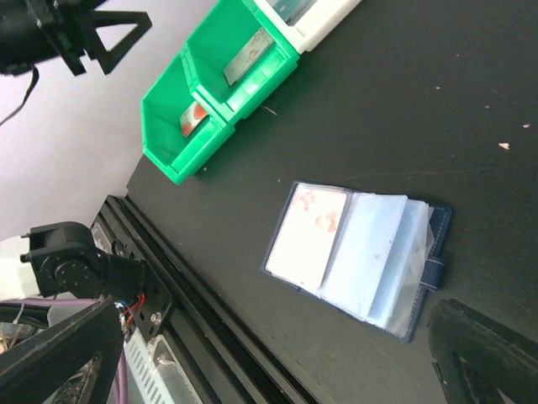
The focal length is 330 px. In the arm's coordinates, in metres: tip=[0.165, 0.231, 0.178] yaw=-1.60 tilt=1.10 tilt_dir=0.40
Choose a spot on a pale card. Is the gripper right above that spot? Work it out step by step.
Pale card: at (310, 231)
Going straight down, the gripper lands at: (443, 351)
Offset right in the picture ≈ -0.089 m
Offset up in the picture ≈ 0.105 m
Picture right, in the arm's axes = (cos(yaw), sin(yaw)) = (cos(-1.60), sin(-1.60)) = (-0.029, -1.000)
Picture up, in the arm's axes = (-sin(yaw), cos(yaw)) = (1.000, -0.029)
Move = offset right × picture right + offset up × picture up = -0.089 × (-0.029, -1.000) + 0.105 × (1.000, -0.029) = (0.108, 0.086) m
Goal = tip + move = (0.165, 0.231) + (0.108, 0.086) = (0.273, 0.317) m
Length of the move = √(0.108² + 0.086²) = 0.138 m
Lined up (within 0.02 m)? 0.138 ≥ 0.02, so no
